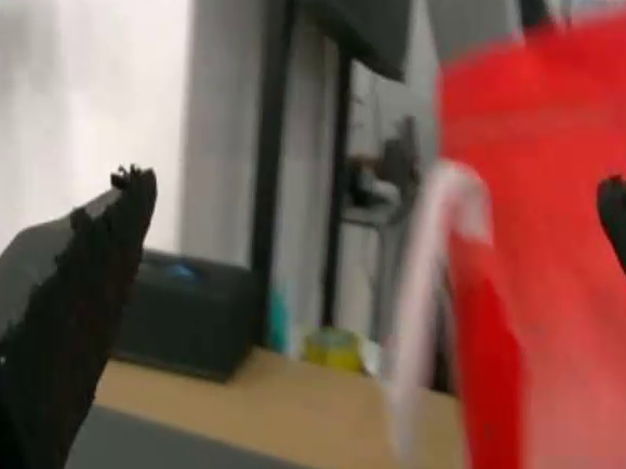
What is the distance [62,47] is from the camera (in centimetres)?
88.9

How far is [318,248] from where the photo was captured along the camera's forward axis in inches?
61.60

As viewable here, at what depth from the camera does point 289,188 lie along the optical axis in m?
1.281

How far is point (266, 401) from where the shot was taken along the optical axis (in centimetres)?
66.8

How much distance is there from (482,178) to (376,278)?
1.914 metres

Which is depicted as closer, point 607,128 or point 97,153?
point 607,128

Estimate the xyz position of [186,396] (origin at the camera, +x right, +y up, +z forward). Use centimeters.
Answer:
(-15.3, -14.6, 65.8)

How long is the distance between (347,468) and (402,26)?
1.004 meters

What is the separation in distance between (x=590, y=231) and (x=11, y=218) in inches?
39.27

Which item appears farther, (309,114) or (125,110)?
(309,114)

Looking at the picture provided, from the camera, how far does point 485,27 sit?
5.096 feet

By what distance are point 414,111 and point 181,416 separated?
7.747ft

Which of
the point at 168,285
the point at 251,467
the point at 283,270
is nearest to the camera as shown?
the point at 251,467

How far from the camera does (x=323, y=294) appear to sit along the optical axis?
1.498 metres

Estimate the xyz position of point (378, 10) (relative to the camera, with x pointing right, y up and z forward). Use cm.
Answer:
(13.8, 35.1, 107.0)

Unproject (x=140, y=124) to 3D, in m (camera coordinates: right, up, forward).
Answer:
(-0.280, 0.135, 0.858)

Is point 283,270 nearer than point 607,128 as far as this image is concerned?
No

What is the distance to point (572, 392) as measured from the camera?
169 millimetres

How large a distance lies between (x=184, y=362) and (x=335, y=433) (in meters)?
0.216

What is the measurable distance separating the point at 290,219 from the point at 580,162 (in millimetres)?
1159

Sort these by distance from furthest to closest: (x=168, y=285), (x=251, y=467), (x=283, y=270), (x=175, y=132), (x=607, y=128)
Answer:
(x=283, y=270)
(x=175, y=132)
(x=168, y=285)
(x=251, y=467)
(x=607, y=128)

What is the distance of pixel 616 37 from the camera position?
153 millimetres

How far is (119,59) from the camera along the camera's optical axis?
2.820 feet
